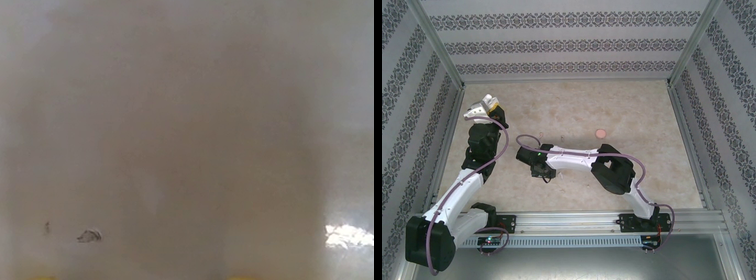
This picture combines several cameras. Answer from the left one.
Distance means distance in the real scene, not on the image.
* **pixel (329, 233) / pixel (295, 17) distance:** 0.04 m
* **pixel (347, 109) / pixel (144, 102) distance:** 0.04 m
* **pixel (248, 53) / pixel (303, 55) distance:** 0.01 m
